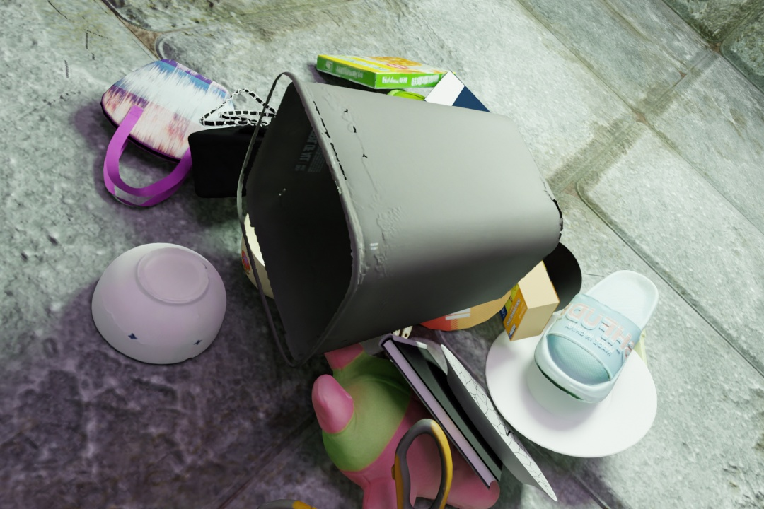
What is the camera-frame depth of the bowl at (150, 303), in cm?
58.5
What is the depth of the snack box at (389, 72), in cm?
98.2
